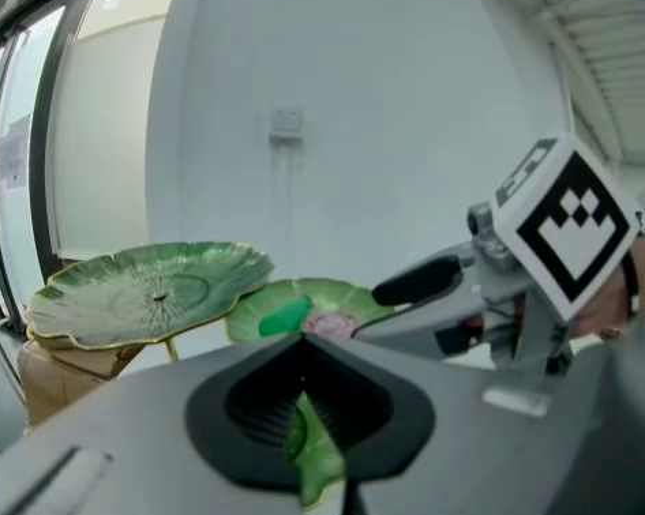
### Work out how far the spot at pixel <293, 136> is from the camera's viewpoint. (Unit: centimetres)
45.0 cm

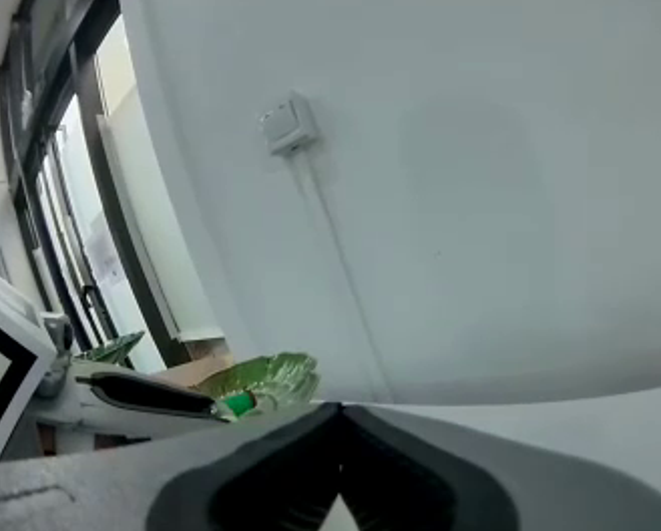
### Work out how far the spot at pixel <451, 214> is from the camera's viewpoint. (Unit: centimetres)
43.6 cm

